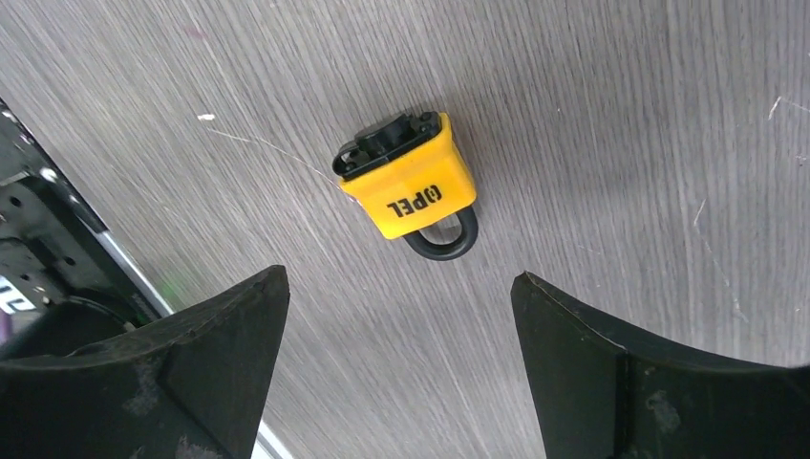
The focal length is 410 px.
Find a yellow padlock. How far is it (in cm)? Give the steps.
Pixel: (411, 185)
Edges: (365, 211), (469, 170)
Apparent span = sqrt((469 - 365)^2 + (211 - 170)^2) = 112 px
True span ≈ 4.5 cm
Distance from the camera = focal length * true span / apparent span = 410 * 4.5 / 112 = 16.5 cm
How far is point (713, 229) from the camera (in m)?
0.186
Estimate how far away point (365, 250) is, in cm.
21.7
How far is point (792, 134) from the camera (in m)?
0.161
